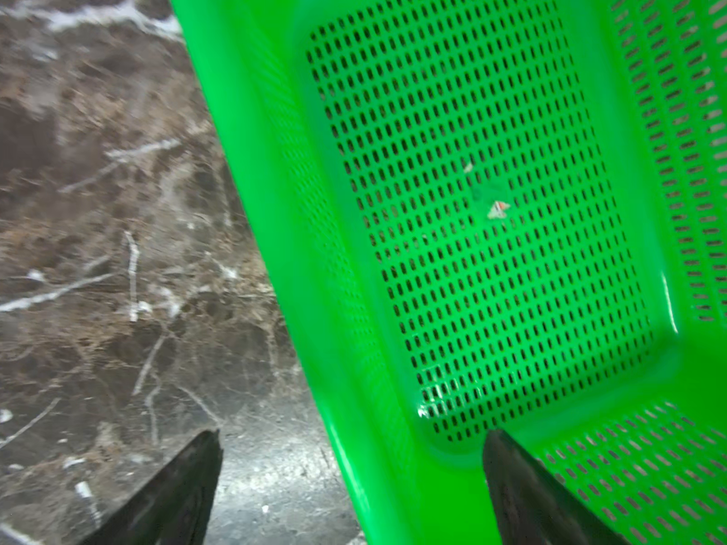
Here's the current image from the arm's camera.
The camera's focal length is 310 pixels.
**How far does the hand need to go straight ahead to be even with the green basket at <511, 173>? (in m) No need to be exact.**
0.15

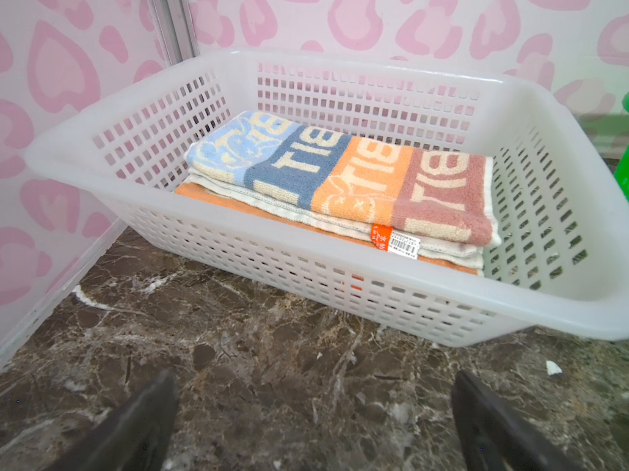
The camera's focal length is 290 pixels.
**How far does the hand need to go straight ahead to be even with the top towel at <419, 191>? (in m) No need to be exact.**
0.17

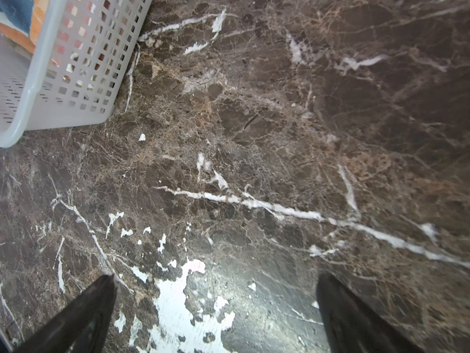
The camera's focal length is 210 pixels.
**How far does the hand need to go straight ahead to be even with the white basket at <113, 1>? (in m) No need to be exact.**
0.18

